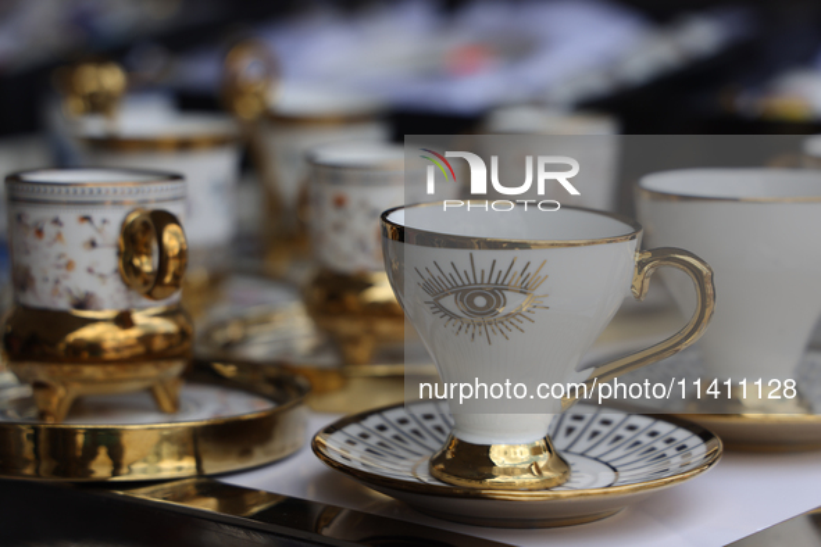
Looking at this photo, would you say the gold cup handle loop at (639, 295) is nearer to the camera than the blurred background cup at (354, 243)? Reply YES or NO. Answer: YES
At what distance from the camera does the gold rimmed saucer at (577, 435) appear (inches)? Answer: About 20.8in
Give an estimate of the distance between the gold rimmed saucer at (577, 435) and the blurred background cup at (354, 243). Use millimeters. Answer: About 161mm
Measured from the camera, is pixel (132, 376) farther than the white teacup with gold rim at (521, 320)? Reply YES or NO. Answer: YES
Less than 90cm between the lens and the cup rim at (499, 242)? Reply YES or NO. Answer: YES
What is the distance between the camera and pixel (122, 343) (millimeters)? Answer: About 546mm
